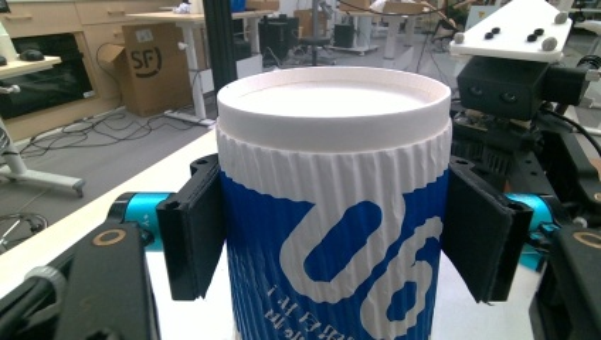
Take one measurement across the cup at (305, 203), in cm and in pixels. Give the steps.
Actual size: about 5.6 cm
Endpoints: (227, 203), (444, 203)
Apparent size = 444 - 227 = 217 px
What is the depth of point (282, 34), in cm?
422.6
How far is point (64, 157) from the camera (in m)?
1.874
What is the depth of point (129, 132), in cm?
220.2
